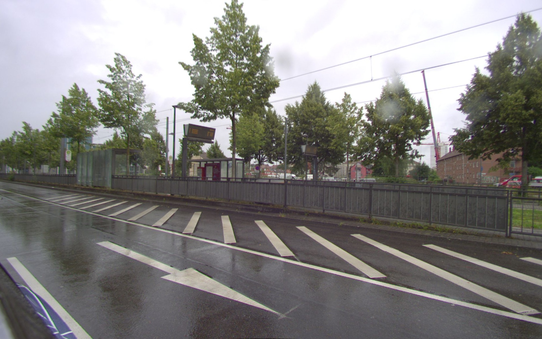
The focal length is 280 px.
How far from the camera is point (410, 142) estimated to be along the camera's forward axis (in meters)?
29.9

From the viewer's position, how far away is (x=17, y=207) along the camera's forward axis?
13069 mm

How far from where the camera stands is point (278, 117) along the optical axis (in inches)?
1661

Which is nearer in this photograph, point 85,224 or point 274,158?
point 85,224

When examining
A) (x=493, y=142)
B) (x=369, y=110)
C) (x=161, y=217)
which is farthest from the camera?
(x=369, y=110)

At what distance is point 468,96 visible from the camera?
25.8 m

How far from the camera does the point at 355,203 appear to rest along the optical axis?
7.86 m

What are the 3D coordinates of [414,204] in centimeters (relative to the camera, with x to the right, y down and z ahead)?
(361, 84, 687)

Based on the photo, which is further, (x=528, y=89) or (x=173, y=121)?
(x=528, y=89)

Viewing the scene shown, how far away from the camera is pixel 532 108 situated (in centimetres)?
2234

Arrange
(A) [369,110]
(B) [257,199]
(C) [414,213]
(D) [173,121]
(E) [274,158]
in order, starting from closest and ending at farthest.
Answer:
(C) [414,213]
(B) [257,199]
(D) [173,121]
(A) [369,110]
(E) [274,158]

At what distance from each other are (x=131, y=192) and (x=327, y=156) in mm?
24243

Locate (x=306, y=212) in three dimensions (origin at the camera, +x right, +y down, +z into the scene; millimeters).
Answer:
(1244, 1306, 8726)

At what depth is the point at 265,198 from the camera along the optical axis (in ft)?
32.7

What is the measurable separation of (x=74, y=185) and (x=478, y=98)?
114 ft

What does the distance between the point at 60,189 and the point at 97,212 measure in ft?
59.5

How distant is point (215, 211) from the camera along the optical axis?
10.6 metres

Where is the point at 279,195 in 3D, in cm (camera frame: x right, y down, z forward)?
(43, 90, 959)

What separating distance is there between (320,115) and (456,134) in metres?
13.3

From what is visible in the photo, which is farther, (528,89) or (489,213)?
(528,89)

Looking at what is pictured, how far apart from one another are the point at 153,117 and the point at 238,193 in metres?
10.5

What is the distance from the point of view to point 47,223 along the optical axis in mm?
8661

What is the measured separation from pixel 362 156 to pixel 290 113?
987 cm
